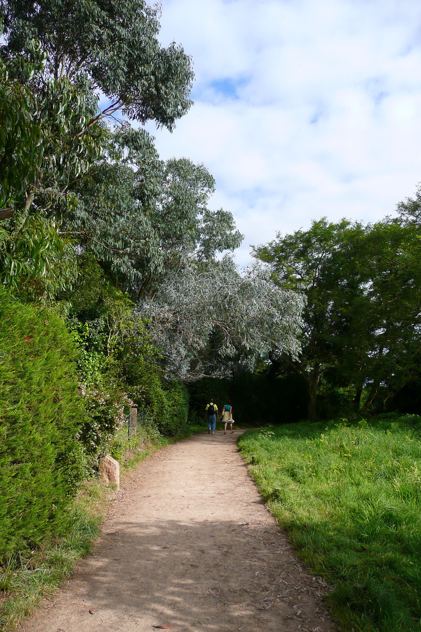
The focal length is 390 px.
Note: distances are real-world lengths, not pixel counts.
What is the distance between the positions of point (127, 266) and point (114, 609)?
1048cm

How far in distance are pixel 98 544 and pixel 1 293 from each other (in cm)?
302

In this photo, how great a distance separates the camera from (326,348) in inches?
883

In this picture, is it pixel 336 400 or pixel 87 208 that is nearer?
pixel 87 208

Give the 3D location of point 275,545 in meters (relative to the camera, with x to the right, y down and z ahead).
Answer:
(0.73, 2.59, 4.43)

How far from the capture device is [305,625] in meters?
2.93

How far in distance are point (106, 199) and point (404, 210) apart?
15.3m

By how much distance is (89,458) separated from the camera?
5969mm

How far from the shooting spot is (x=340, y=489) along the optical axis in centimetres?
578

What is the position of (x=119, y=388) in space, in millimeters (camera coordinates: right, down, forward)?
(-1916, 1516, 8219)

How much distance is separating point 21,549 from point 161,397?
9.86 meters

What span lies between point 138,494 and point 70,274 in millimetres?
4700

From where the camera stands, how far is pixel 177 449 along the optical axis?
492 inches

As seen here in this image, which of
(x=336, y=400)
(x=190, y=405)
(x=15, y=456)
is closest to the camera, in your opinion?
(x=15, y=456)

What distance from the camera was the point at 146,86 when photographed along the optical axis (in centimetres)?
1214

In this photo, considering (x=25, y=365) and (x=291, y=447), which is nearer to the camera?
(x=25, y=365)

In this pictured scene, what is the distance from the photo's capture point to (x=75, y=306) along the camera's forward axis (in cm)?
1053

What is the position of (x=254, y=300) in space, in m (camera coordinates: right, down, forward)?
(1.60, -0.56, 14.27)

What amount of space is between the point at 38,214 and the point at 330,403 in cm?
2526

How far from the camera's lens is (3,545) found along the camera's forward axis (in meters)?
2.96

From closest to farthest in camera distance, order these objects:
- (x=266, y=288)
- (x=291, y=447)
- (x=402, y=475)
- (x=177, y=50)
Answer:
(x=402, y=475) → (x=291, y=447) → (x=177, y=50) → (x=266, y=288)

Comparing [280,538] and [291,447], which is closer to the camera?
[280,538]

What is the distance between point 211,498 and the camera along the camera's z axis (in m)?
6.42
